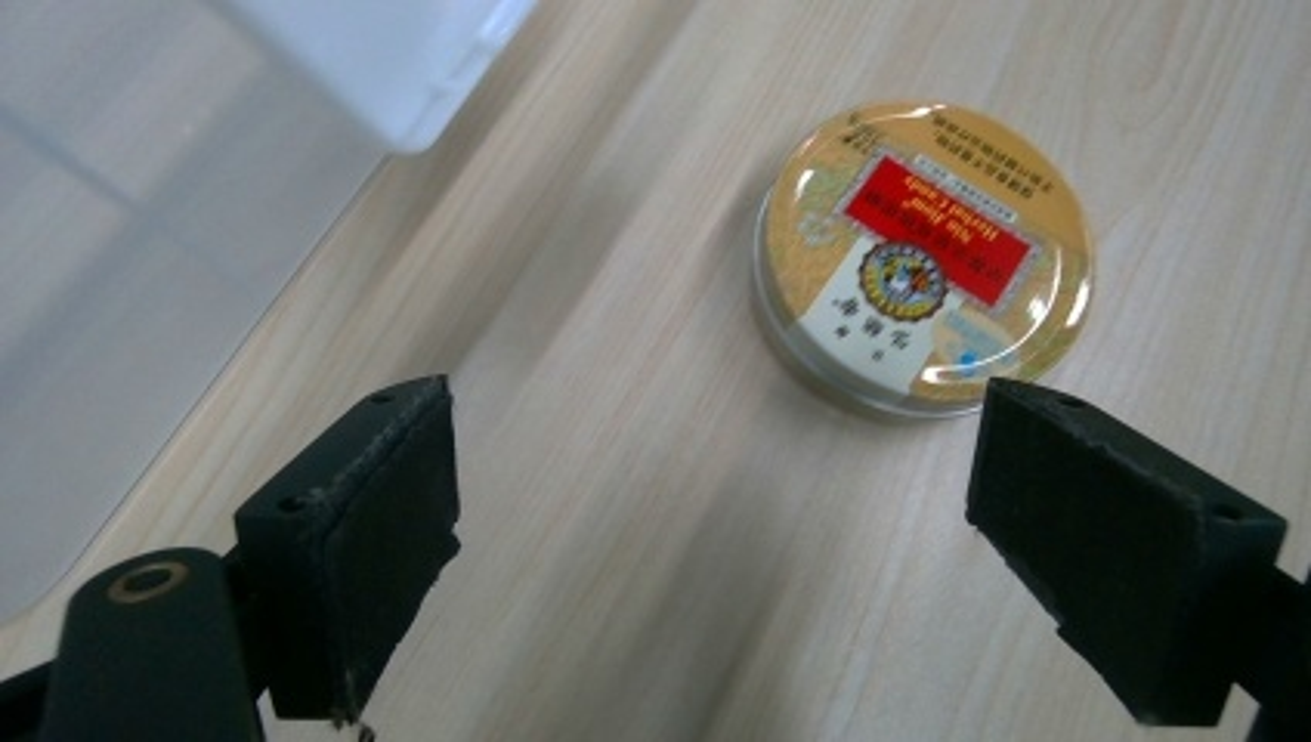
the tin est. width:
7.0 centimeters.
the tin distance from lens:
13.9 centimeters.
